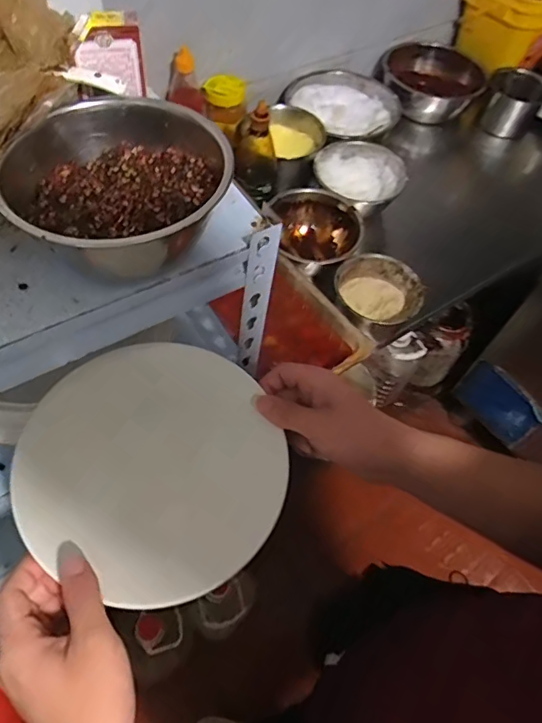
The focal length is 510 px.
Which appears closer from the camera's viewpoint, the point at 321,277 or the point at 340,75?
the point at 321,277

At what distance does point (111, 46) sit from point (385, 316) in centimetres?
58.4

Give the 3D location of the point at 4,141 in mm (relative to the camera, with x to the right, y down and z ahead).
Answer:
(-194, -160, 352)

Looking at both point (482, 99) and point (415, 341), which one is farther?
point (415, 341)

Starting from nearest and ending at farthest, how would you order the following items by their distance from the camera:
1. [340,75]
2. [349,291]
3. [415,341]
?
[349,291], [340,75], [415,341]

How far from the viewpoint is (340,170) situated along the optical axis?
101.2 centimetres

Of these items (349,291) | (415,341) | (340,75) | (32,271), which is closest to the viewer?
(32,271)

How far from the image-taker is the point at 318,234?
94.2cm

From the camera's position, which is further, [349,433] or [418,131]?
[418,131]

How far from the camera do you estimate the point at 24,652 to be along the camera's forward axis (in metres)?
0.33

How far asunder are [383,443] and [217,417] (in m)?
0.14

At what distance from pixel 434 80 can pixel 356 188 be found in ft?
1.55

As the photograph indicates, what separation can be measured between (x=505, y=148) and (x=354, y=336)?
0.70 m

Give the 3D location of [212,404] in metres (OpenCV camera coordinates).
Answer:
(-0.053, 0.037, 0.459)

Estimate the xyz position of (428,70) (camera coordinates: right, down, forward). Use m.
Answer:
(0.384, -0.713, 1.243)

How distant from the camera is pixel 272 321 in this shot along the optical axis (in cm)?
80.8

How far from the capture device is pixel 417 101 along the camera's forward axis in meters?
1.14

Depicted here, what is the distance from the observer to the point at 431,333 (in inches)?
57.06

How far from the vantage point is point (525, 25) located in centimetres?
113.4

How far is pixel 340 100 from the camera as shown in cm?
112.9

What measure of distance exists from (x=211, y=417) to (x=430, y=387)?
1.29 m

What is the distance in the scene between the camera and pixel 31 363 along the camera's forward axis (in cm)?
39.5

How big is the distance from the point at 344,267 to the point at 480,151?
1.914 ft
